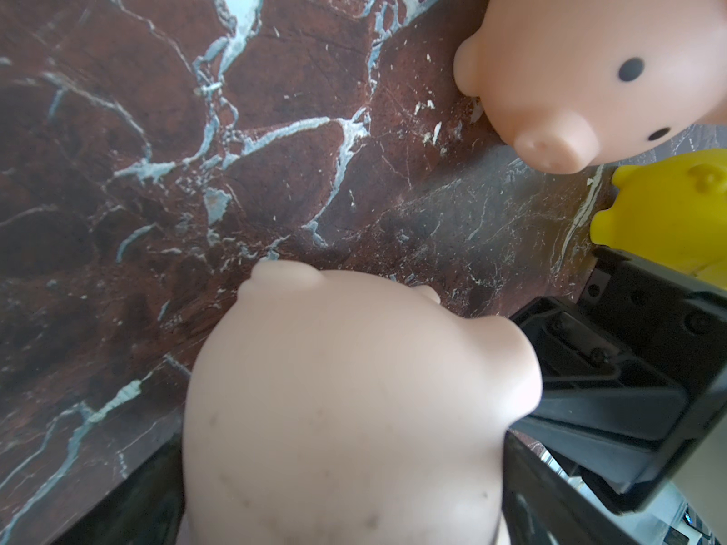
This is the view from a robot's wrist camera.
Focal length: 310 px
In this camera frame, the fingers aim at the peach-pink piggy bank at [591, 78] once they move up.
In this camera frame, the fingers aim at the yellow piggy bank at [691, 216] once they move up.
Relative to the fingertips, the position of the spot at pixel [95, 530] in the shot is lower.
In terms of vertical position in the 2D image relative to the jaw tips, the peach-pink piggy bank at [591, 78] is further up.
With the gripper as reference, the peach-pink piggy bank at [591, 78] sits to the right.
